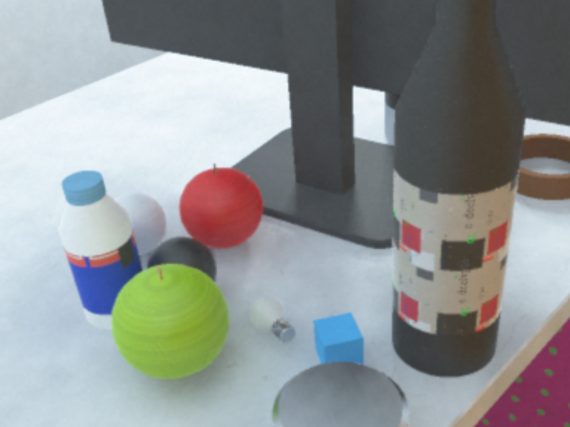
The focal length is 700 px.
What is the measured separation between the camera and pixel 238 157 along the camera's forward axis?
793 mm

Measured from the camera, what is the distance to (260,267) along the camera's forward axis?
61.6cm

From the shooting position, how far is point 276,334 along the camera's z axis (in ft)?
1.71

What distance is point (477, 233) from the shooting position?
0.42 metres

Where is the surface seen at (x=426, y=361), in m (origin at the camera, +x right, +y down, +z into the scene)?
(0.099, 0.103, 0.488)

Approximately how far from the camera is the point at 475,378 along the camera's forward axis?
0.49m

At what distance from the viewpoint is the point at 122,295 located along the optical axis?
1.599 ft

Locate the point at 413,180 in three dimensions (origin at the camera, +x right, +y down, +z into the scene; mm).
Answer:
(76, -20, 421)

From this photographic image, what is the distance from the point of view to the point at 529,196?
2.220ft

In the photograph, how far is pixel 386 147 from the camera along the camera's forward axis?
2.506 ft

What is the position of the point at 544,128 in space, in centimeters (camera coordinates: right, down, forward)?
(28.9, -9.5, 79.3)

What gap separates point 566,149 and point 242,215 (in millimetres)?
348

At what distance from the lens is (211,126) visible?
0.87 m
